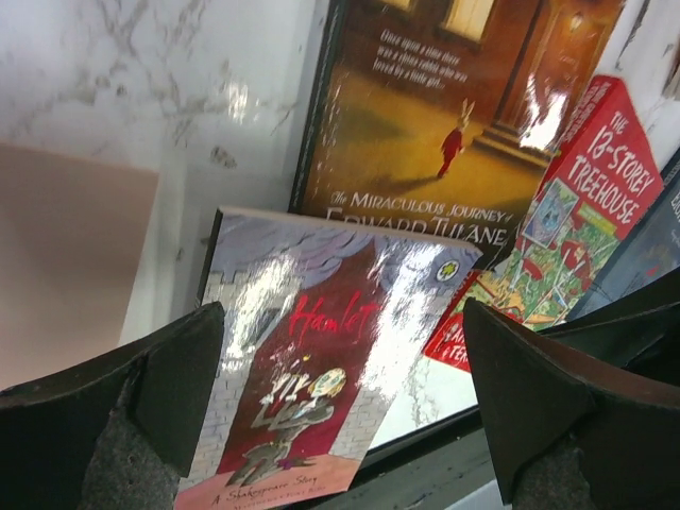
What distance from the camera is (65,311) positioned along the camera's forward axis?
136 mm

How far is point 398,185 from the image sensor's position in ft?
0.598

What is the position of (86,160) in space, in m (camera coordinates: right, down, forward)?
(-0.077, -0.029, 0.123)

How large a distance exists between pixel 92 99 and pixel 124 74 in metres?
0.012

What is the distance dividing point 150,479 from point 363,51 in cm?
14.5

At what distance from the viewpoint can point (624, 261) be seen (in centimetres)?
35.9

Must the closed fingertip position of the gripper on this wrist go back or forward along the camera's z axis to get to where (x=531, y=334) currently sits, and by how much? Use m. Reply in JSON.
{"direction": "back", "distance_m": 0.042}

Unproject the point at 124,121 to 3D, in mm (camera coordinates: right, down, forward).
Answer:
(-71, -43, 132)

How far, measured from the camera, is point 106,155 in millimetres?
134

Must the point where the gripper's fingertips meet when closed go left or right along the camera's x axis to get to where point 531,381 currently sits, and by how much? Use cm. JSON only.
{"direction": "right", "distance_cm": 4.3}

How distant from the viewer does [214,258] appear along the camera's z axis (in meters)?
0.154

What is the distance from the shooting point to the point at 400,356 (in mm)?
233

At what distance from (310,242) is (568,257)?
0.705 ft

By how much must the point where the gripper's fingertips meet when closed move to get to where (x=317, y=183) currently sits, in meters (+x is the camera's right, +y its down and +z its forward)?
(-0.010, -0.047, 0.015)

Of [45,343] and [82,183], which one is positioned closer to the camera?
[82,183]

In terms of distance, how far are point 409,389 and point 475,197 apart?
16.1 centimetres

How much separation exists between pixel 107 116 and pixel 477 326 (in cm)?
13.4

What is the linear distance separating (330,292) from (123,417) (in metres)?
0.110

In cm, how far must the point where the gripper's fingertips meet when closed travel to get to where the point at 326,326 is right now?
5.0

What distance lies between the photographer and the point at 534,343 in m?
0.099

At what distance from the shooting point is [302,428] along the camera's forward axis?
23.1 centimetres

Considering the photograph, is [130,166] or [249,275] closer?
[130,166]

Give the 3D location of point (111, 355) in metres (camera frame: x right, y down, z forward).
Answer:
(-0.055, 0.023, 0.096)

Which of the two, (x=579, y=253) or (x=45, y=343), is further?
(x=579, y=253)

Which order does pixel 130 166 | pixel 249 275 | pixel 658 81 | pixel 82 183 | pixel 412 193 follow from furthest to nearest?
1. pixel 658 81
2. pixel 412 193
3. pixel 249 275
4. pixel 130 166
5. pixel 82 183

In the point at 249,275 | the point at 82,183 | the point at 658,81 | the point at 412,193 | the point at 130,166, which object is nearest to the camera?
the point at 82,183

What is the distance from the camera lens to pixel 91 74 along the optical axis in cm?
12.2
